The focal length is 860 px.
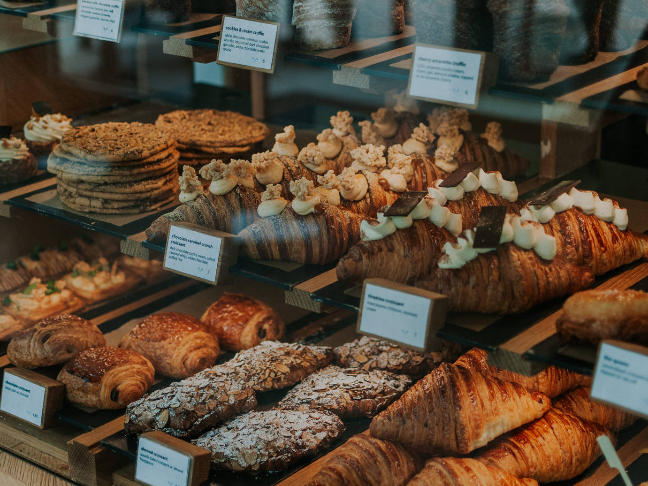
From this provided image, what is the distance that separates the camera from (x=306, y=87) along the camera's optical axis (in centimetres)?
290

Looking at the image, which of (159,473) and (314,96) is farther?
(314,96)

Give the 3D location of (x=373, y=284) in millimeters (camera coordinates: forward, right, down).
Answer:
(1634, 93, 78)

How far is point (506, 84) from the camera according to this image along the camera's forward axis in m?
1.64

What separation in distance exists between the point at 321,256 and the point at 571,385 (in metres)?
0.68

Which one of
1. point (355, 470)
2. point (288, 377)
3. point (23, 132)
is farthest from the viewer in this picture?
point (23, 132)

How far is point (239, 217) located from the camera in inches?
79.7

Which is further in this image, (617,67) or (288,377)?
(288,377)

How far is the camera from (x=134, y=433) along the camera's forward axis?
2108 millimetres

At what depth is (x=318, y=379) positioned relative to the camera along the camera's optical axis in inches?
87.4

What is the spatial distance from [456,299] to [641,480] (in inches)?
24.2

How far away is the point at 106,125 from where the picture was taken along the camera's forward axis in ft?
8.32

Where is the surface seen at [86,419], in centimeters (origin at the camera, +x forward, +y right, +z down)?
(221, -62, 46)

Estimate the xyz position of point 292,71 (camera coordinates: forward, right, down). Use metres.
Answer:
(2.90, -0.11, -0.58)

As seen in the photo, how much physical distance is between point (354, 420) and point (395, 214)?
2.09 ft

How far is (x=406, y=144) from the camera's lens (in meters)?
2.30

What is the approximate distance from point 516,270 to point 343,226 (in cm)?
44

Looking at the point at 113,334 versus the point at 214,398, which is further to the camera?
the point at 113,334

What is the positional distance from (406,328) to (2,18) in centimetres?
193

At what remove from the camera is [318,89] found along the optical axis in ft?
9.41

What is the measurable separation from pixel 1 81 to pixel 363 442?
1.85 metres

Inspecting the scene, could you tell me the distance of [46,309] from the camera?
2786 millimetres

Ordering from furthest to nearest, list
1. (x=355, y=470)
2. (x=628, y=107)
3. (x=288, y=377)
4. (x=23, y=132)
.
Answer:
(x=23, y=132), (x=288, y=377), (x=355, y=470), (x=628, y=107)
